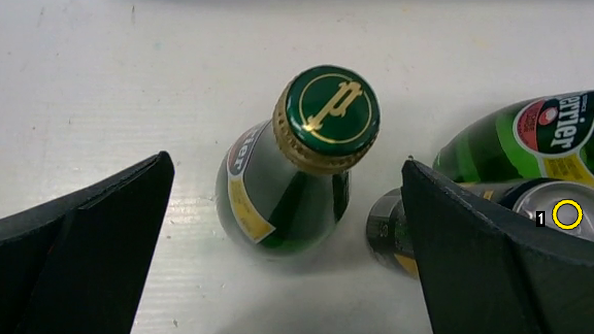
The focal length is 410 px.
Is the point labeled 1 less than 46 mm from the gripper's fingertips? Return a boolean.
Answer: False
